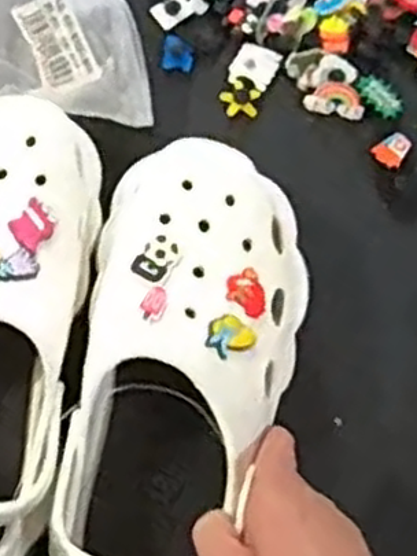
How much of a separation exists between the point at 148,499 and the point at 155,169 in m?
0.178

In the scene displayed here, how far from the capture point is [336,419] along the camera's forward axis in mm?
568

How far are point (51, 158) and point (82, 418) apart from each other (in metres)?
0.143

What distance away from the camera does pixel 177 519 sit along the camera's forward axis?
0.491 m

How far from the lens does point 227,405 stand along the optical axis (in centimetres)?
47.4

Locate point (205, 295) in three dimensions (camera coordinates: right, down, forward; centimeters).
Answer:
(-0.2, 0.9, 48.9)

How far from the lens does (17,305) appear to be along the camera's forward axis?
0.463m

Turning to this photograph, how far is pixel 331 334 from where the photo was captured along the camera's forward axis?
1.888 feet

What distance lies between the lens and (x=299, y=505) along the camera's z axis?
1.449 feet

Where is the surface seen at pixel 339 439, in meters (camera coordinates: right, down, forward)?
(0.075, 0.092, 0.567)

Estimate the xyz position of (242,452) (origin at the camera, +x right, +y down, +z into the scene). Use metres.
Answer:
(0.015, 0.084, 0.472)

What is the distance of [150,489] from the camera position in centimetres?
49.9

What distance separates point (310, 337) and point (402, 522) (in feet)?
0.381

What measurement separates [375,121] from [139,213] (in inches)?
7.46

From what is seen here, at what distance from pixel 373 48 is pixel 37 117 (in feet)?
0.802

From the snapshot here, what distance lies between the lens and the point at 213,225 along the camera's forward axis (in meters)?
0.505

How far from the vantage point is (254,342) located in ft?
1.624

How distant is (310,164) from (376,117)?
54 mm
